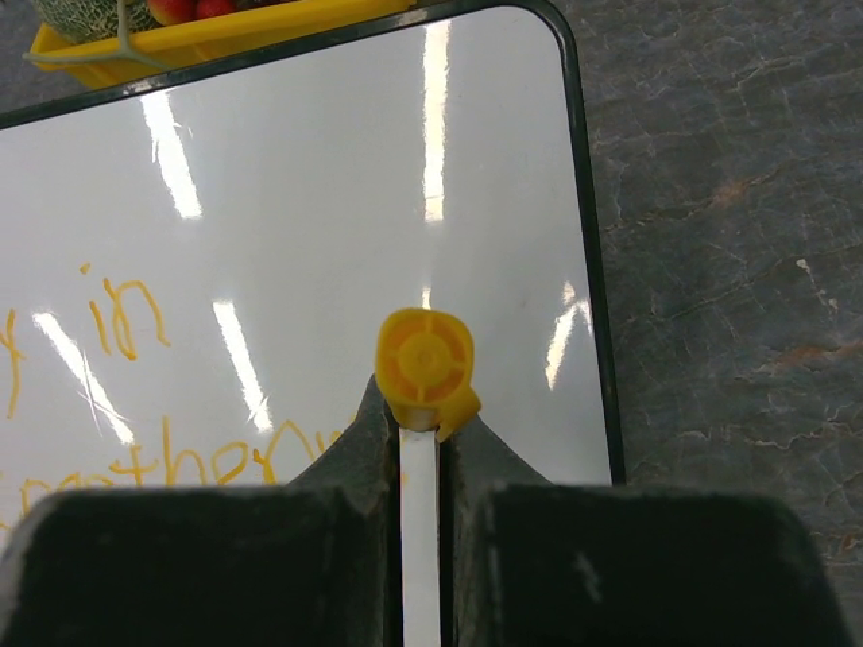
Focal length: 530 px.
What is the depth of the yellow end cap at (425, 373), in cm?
7.6
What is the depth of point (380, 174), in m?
0.195
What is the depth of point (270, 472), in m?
0.235
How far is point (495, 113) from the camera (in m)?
0.186
